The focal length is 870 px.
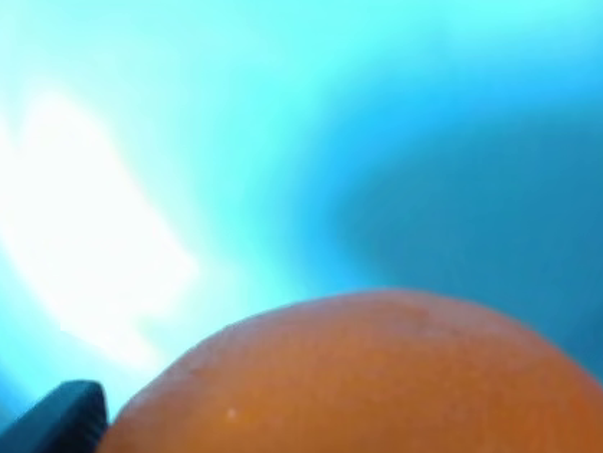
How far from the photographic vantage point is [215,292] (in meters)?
0.18

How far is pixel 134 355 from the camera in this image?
18.6 cm

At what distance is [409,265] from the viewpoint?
0.18 metres

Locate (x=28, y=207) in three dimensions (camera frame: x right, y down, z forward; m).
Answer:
(-0.055, -0.004, 0.182)

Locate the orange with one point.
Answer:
(374, 437)

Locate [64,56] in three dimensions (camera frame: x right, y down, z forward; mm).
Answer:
(-47, -33, 176)

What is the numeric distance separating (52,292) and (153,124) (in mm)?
41

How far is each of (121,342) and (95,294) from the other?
12mm

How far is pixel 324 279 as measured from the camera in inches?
7.14

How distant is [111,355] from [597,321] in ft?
0.34

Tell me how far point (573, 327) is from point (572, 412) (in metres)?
0.10

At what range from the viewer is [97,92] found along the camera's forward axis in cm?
17.7

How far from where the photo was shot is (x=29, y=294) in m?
0.18

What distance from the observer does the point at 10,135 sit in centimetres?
17.9

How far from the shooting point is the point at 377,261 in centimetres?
18.1
